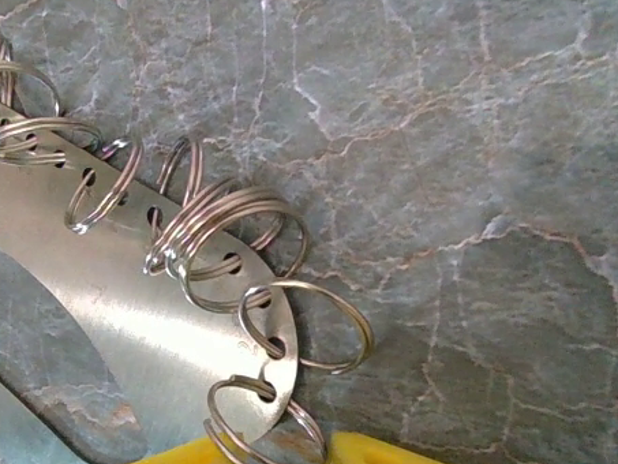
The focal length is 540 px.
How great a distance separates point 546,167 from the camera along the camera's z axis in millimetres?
79

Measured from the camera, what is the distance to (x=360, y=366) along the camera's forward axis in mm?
91

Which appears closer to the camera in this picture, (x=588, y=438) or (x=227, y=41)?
(x=588, y=438)

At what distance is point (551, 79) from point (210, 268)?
2.53 inches

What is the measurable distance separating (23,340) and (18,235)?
0.085 feet

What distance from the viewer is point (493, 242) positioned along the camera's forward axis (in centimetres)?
8.2

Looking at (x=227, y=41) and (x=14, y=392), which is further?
(x=14, y=392)

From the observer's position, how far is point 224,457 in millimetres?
79

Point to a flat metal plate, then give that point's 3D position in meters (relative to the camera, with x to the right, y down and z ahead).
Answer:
(131,329), at (-0.038, 0.021, 0.110)

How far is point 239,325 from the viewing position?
9.9cm

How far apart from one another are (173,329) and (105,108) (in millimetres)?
50

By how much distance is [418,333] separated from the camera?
0.284ft

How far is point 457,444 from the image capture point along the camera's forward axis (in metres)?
0.084

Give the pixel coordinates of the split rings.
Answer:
(214, 221)

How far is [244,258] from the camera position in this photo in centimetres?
9.7

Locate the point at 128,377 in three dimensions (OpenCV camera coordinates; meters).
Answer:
(-0.039, 0.031, 0.111)

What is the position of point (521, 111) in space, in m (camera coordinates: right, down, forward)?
(0.031, -0.018, 0.080)

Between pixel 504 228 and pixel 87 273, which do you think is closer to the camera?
pixel 504 228

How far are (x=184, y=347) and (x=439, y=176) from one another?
5.8 cm
